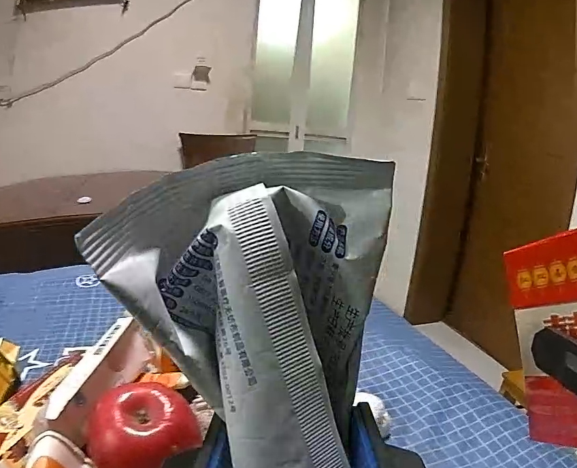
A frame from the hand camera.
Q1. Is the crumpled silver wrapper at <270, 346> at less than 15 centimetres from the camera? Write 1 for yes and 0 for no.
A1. 1

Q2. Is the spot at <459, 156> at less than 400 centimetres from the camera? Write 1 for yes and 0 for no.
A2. 1

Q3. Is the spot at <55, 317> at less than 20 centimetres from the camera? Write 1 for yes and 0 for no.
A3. 0

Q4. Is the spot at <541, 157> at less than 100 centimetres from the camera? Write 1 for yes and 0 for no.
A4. 0

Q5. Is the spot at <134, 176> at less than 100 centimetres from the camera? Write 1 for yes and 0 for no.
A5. 0

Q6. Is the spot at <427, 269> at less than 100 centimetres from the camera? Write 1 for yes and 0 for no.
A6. 0

